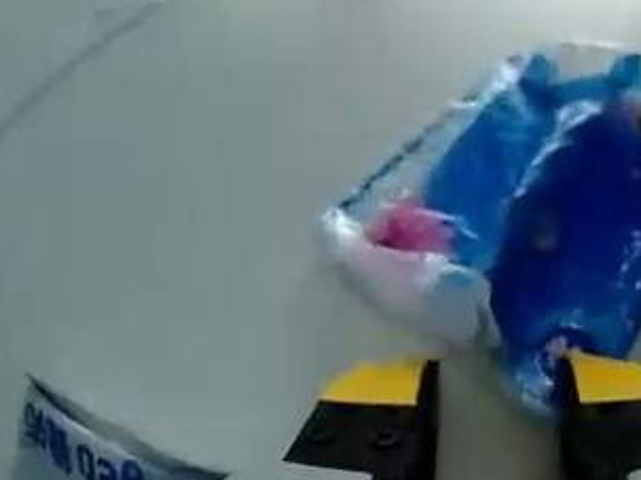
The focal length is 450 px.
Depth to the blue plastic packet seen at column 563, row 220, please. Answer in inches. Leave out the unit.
5.1
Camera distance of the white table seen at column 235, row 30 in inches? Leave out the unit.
9.3
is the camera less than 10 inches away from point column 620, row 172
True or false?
true
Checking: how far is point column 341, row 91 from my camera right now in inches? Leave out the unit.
7.8
